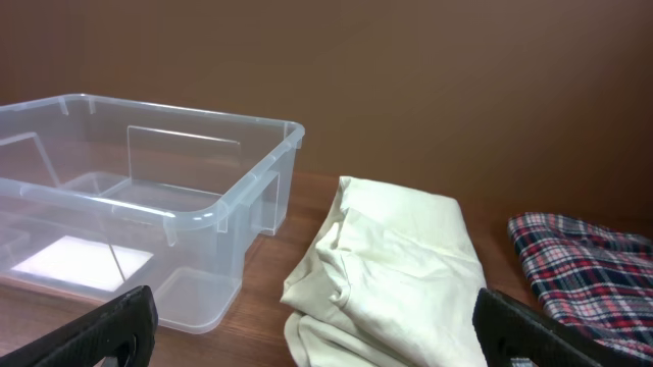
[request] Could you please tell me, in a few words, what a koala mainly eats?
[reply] Mostly eucalyptus leaves
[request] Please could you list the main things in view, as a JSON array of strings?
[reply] ["clear plastic bin", "cream folded cloth", "dark plaid cloth", "wooden surface", "black gripper fingers"]
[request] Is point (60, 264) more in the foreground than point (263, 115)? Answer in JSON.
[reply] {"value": true}
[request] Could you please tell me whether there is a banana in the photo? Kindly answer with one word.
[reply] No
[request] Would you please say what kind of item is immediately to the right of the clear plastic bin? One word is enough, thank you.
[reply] Cloth
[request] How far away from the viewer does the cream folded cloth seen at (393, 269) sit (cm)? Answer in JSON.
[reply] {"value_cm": 29.5}
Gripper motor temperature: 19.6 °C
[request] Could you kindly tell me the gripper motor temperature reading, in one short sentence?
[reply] The gripper motor temperature is 19.6 °C.
